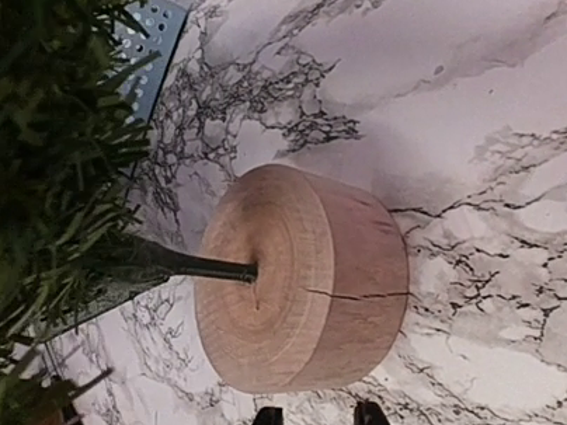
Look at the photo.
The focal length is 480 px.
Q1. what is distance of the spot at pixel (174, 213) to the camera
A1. From the viewpoint of this photo, the spot at pixel (174, 213) is 41.2 centimeters away.

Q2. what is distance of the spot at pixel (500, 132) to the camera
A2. From the viewpoint of this photo, the spot at pixel (500, 132) is 18.8 centimeters away.

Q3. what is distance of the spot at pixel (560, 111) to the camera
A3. From the viewpoint of this photo, the spot at pixel (560, 111) is 16.7 centimeters away.

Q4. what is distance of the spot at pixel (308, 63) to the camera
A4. From the viewpoint of this photo, the spot at pixel (308, 63) is 30.3 centimeters away.

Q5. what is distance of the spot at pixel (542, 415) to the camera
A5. From the viewpoint of this photo, the spot at pixel (542, 415) is 15.1 centimeters away.

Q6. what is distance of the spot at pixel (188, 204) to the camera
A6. From the viewpoint of this photo, the spot at pixel (188, 204) is 39.3 centimeters away.

